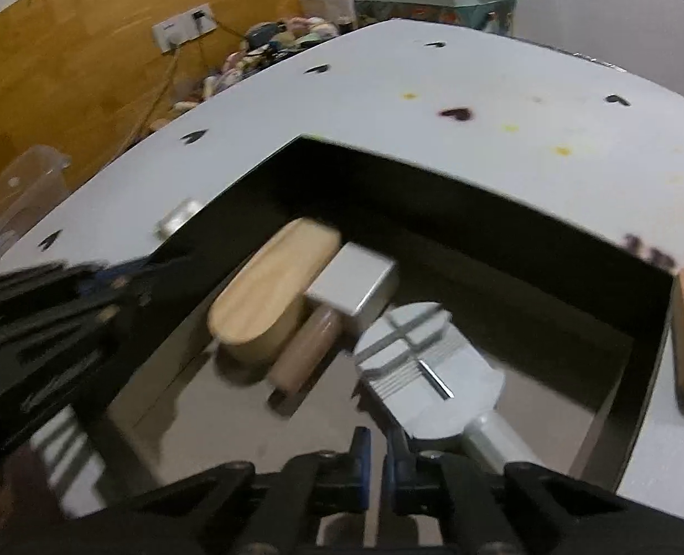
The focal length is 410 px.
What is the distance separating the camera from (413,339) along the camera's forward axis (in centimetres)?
17.7

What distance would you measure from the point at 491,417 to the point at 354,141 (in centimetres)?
25.2

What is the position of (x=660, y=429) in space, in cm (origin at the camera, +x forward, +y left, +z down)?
(13.9, -14.7, 6.6)

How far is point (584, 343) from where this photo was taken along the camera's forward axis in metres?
0.169

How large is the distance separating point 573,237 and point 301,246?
0.437ft

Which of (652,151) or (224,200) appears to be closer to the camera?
(224,200)

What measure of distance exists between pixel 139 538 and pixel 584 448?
167mm

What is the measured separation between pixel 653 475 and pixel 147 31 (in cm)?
117.2

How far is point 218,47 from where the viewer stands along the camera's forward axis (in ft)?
3.188

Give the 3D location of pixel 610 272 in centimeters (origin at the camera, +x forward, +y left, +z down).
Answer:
(13.7, -10.4, -0.5)

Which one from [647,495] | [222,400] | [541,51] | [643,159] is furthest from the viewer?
[541,51]

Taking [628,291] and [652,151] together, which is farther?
[652,151]

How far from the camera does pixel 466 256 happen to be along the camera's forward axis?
7.61 inches

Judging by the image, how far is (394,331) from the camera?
18.2cm

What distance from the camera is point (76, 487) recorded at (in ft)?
0.551

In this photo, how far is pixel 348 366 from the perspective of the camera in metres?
0.192

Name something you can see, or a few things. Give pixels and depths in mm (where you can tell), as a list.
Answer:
- small wooden cylinder (307, 360): 181 mm
- clear plastic stand (3, 210)
- white cuboid (357, 282): 198 mm
- black open box (429, 188): 180 mm
- rounded wooden block (268, 293): 199 mm

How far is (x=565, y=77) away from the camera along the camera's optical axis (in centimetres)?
38.5
